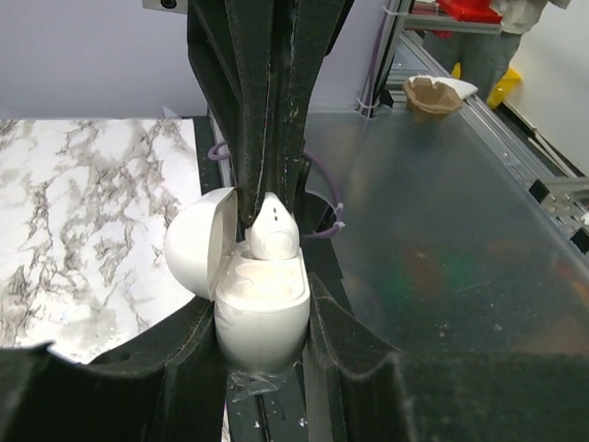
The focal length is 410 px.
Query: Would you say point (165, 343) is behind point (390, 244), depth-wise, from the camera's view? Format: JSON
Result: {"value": false}
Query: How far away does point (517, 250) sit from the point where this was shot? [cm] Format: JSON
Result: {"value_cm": 58.4}
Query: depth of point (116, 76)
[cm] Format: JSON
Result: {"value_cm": 65.7}
